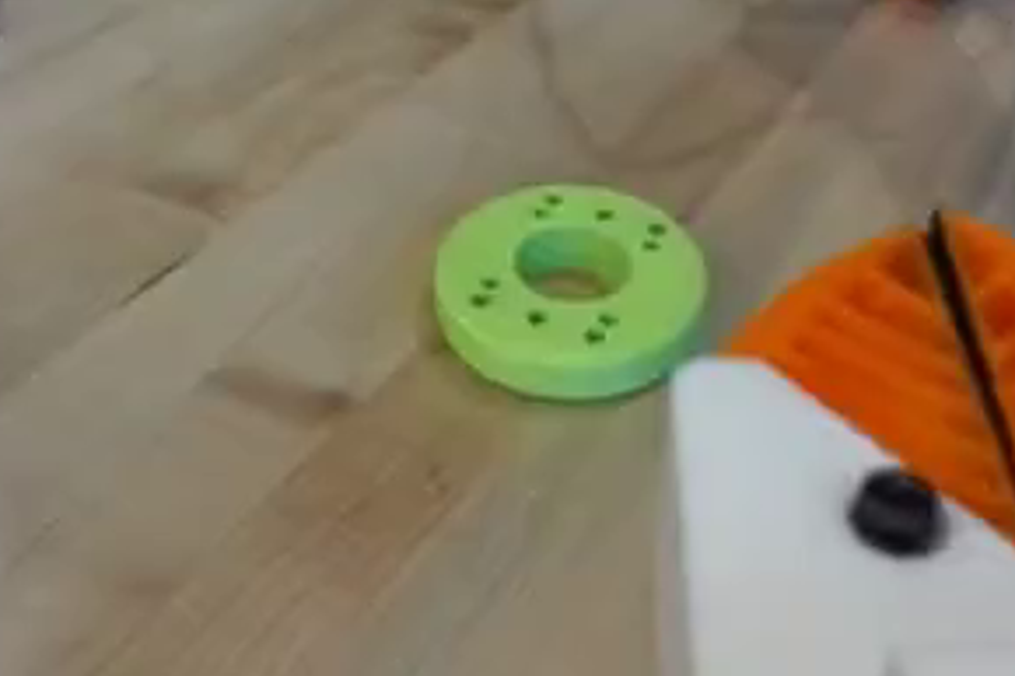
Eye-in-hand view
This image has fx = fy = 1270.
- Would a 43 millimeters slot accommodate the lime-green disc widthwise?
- No
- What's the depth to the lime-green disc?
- 432 millimeters
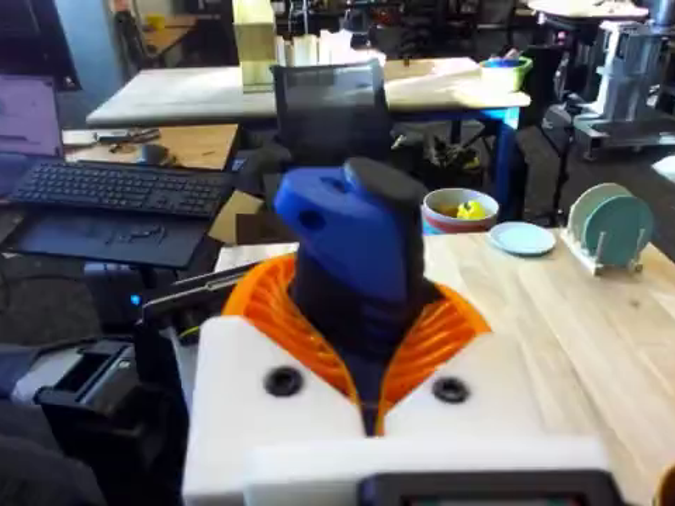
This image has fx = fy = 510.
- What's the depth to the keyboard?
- 1059 millimeters
